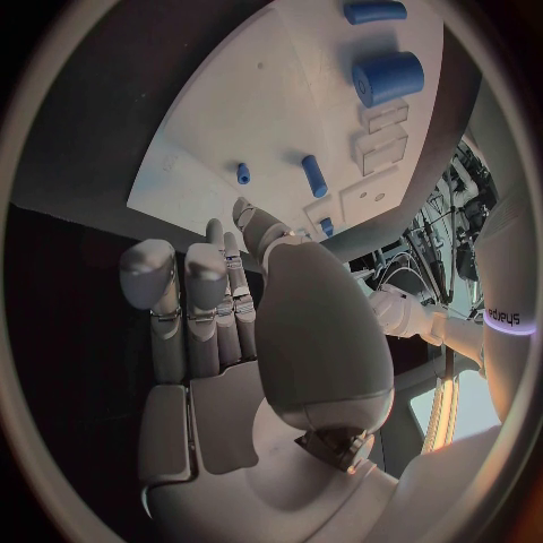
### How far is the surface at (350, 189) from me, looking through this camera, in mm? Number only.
216

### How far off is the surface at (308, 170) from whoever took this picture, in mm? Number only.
144

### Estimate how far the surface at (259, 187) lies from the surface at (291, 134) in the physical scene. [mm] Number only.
71

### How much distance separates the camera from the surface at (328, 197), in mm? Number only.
231

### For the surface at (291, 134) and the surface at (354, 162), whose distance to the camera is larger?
surface at (354, 162)

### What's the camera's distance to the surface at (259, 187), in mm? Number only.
183

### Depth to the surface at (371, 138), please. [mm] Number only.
125

